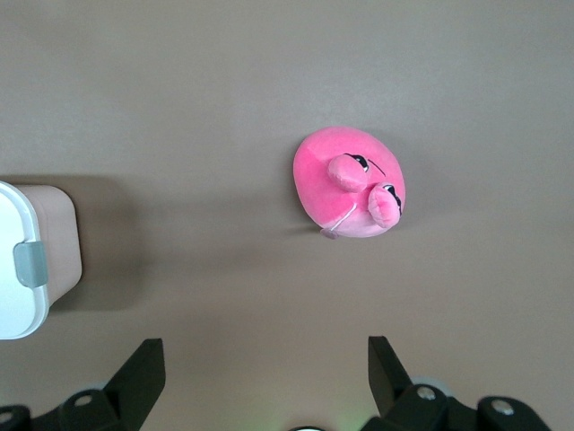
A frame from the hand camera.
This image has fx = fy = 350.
[INFO] lateral move to align with the toy: 86 mm right
[INFO] the toy up/down offset (gripper frame): 70 mm up
[INFO] the toy forward distance from tips along the approach axis: 258 mm
